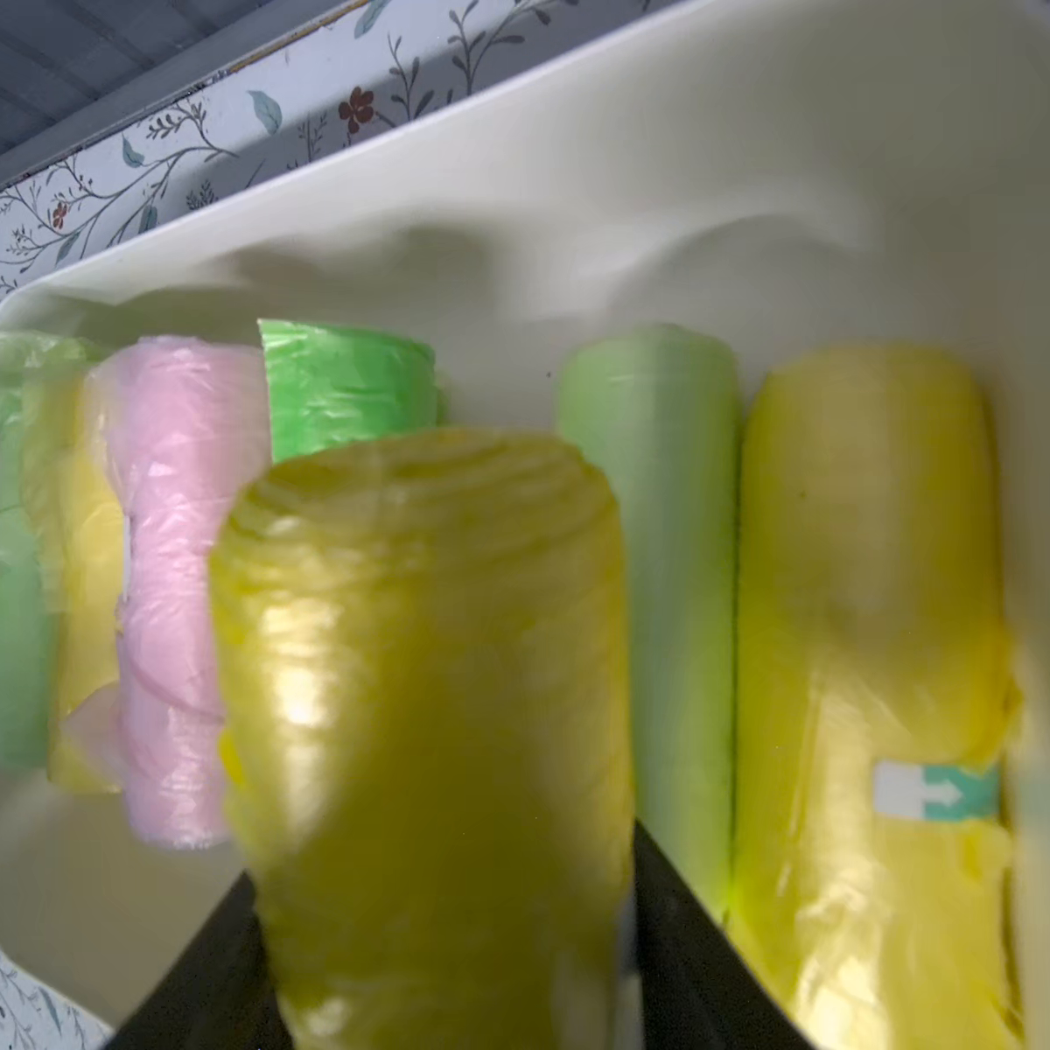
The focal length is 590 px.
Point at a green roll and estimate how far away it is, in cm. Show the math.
Location: (350, 381)
Edges: (268, 391), (433, 374)
Size in pixels = sqrt((433 - 268)**2 + (391 - 374)**2) = 166 px
Actual size ~ 4.2 cm
Distance = focal length * actual size / size in pixels = 590 * 4.2 / 166 = 14.9 cm
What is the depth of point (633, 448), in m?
0.144
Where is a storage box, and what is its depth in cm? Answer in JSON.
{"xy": [520, 256], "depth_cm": 19.5}
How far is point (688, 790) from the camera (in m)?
0.140
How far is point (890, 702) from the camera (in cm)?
11.8
